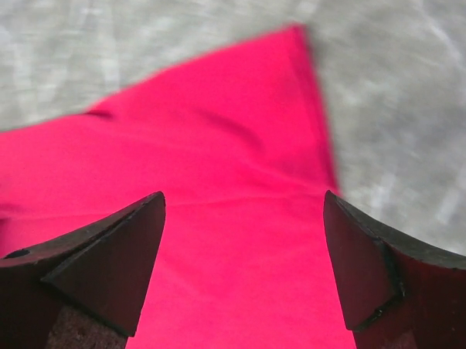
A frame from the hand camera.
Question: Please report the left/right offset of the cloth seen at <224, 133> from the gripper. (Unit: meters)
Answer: left: 0.019 m

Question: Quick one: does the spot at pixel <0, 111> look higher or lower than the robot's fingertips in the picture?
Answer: higher

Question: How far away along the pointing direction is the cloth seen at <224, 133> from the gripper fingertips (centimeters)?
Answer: roughly 9.4 cm

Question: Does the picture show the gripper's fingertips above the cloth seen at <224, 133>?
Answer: no

